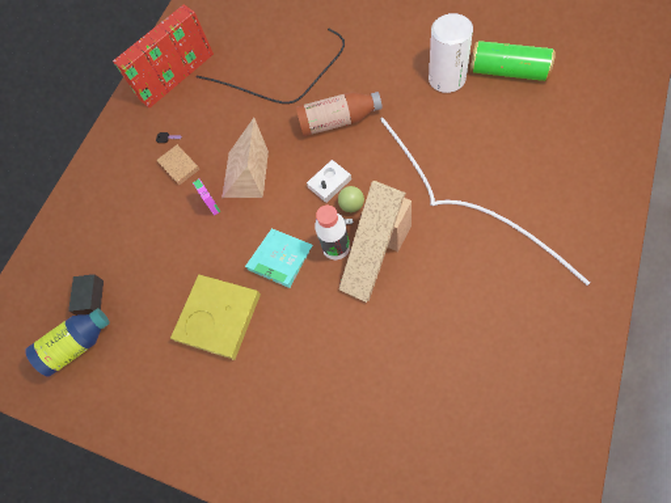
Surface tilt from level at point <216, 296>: 0°
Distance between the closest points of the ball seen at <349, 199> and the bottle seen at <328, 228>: 1.4 inches
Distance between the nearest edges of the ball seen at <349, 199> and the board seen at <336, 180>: 0.6 inches
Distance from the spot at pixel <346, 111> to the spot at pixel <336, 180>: 4.8 inches
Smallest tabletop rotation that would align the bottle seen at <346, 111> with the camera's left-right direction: 13°
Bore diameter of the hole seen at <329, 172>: 0.8 inches
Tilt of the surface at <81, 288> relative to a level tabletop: 0°
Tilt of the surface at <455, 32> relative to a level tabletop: 1°
